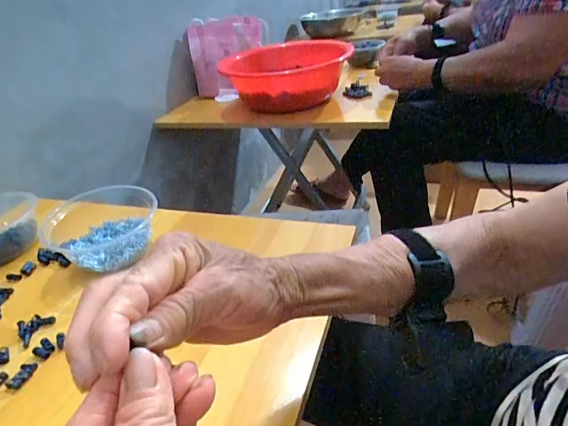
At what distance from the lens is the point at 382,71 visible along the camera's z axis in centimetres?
91.8

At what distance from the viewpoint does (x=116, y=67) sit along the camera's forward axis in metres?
1.012

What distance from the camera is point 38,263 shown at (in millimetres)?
518

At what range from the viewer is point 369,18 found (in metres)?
1.875

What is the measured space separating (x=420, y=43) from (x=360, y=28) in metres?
0.915

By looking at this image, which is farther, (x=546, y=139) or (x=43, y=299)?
(x=546, y=139)

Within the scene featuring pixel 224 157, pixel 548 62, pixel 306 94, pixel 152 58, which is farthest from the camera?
pixel 224 157

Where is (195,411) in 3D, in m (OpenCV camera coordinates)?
(-0.041, 0.091, 0.175)

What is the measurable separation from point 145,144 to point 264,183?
1.884ft

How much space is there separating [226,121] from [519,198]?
68.1cm

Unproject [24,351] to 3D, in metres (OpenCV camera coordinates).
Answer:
(-0.262, 0.140, 0.387)

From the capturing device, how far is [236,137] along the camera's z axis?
1295 millimetres

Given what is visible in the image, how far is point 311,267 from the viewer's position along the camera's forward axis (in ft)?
0.874

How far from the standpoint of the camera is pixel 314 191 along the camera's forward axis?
148.0 centimetres

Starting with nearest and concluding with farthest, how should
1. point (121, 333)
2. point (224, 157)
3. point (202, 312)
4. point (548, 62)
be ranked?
point (121, 333), point (202, 312), point (548, 62), point (224, 157)

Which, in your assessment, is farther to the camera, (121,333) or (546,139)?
(546,139)

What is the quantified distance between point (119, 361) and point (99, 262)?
35.3cm

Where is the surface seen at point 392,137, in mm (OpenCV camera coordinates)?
(267, -186, 941)

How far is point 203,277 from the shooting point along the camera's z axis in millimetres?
209

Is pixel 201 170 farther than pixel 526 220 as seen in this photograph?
Yes

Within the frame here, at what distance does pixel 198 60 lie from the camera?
1133 mm

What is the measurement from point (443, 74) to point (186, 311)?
783 mm

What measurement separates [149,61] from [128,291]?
968 mm
